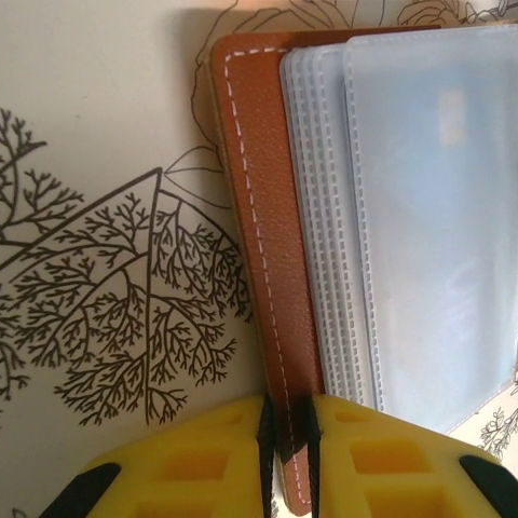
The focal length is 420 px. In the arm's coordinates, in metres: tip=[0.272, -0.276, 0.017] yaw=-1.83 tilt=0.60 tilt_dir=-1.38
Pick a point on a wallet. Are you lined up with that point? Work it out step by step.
Wallet: pixel (391, 297)
Spot straight below the gripper: (289, 413)
Gap right in the image ≈ 0.018 m
Gap up in the image ≈ 0.026 m
Image right, in the arm's axes = (cos(yaw), sin(yaw)) = (cos(-1.83), sin(-1.83)) = (-0.256, -0.967)
Image up, in the arm's axes = (-sin(yaw), cos(yaw)) = (0.967, -0.256)
Move = gap right · image right + gap up · image up = 0.018 · (-0.256, -0.967) + 0.026 · (0.967, -0.256) = (0.021, -0.024) m
Target = tip + move = (0.272, -0.276) + (0.021, -0.024) = (0.293, -0.300) m
Distance to move = √(0.021² + (-0.024)²) = 0.032 m
Lined up (within 0.02 m)? 0.032 ≥ 0.02, so no
